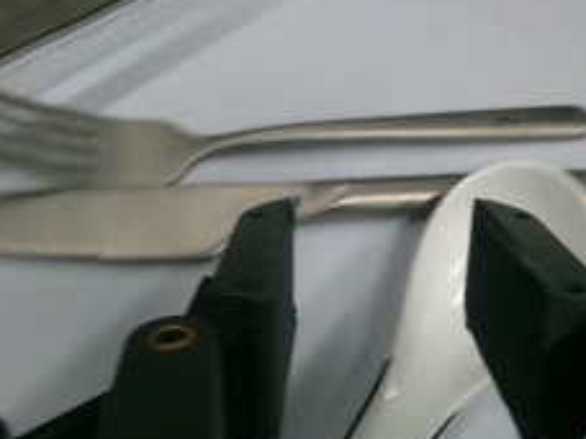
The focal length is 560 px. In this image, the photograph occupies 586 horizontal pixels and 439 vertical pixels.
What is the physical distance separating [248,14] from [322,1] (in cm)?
2.8

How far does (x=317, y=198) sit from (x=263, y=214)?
5.8 cm

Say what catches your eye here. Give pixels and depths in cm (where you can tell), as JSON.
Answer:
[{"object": "fork", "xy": [214, 139], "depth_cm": 16.3}, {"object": "knife", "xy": [50, 222], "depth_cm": 14.2}, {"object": "white spoon", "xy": [458, 327]}]

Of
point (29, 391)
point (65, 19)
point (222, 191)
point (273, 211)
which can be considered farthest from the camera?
point (65, 19)

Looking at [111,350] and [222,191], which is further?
[222,191]

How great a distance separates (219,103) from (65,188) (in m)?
0.051

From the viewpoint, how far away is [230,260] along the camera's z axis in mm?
81

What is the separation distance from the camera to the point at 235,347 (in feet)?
0.241

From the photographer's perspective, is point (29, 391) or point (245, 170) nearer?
point (29, 391)

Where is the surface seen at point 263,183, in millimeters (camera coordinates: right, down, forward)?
(-8, -10, 155)

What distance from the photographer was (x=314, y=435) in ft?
0.417

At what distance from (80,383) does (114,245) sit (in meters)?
0.033

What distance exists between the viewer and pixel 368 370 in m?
0.136

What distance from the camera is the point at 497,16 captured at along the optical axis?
20.7cm

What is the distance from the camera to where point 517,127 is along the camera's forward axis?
0.178 m

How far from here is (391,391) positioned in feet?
0.438

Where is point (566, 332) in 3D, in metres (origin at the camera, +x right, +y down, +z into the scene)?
(0.035, 0.015, 0.069)

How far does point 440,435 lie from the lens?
130 mm
